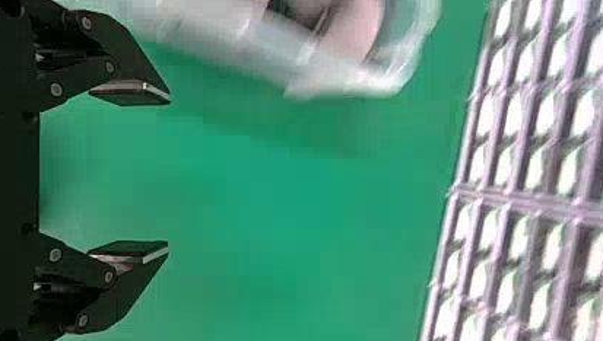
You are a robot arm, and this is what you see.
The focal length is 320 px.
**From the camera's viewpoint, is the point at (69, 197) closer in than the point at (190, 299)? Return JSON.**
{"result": true}

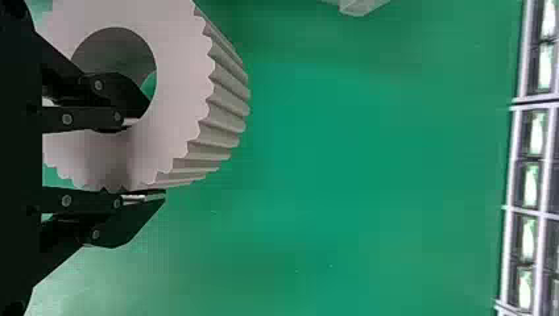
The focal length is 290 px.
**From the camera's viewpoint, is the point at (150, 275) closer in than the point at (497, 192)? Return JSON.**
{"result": true}

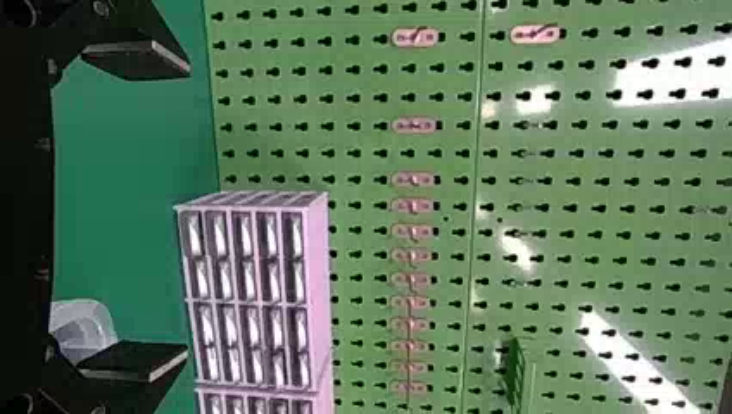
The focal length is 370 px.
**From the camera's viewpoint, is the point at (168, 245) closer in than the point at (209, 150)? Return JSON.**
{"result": true}

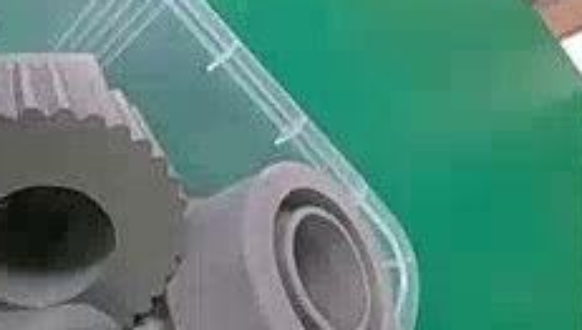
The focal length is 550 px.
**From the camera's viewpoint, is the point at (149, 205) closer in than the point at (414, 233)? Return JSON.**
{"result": true}

